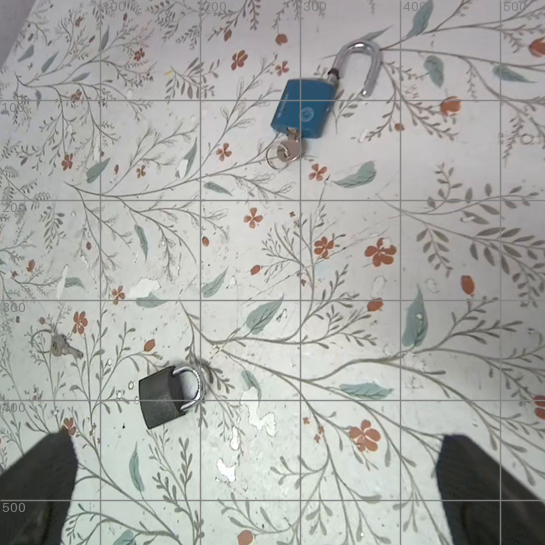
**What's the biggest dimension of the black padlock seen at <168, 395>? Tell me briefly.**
close to 46 mm

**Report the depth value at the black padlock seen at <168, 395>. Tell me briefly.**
258 mm.

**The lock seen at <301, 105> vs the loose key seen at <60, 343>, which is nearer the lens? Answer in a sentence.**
The lock is nearer.

